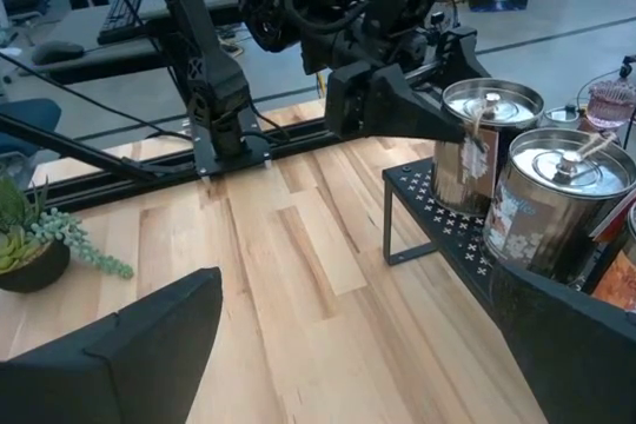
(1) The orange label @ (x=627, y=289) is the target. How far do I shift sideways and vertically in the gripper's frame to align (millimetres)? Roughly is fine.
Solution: 152 right, then 53 down
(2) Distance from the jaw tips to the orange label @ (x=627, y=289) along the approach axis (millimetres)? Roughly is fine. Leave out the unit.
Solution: 81
